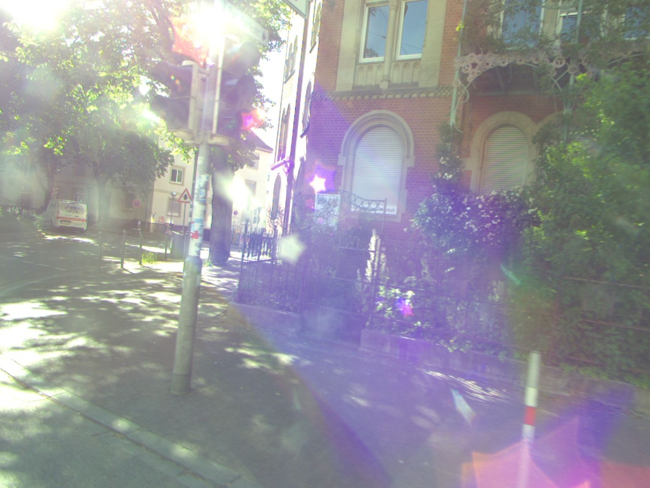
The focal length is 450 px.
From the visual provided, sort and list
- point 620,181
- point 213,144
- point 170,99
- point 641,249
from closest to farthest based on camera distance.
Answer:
point 170,99 < point 213,144 < point 620,181 < point 641,249

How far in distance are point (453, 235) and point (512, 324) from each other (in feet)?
11.2

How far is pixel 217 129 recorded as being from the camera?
3841mm

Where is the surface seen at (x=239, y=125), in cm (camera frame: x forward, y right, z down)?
(398, -75, -99)

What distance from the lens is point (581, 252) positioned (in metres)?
4.92

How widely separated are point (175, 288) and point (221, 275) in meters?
3.43

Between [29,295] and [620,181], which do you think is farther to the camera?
[29,295]

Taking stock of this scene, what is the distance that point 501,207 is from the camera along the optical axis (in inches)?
280

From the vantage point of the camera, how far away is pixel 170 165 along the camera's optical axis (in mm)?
43747

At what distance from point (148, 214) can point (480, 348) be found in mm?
42423

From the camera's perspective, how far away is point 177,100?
388cm

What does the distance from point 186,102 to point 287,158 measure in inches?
814

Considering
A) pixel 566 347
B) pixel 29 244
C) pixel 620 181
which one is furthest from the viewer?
pixel 29 244

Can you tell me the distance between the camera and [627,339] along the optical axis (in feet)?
15.1

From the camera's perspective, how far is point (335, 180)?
41.3 feet

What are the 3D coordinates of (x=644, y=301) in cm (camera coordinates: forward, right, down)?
(449, 329, 56)

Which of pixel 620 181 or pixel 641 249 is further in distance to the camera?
pixel 641 249

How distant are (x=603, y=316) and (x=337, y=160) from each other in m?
8.77

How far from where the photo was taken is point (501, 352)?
16.8ft

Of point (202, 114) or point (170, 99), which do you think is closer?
point (170, 99)

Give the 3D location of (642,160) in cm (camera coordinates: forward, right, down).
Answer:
(463, 335, -85)

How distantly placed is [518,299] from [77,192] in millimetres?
51446

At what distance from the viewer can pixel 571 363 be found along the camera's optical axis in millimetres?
4806
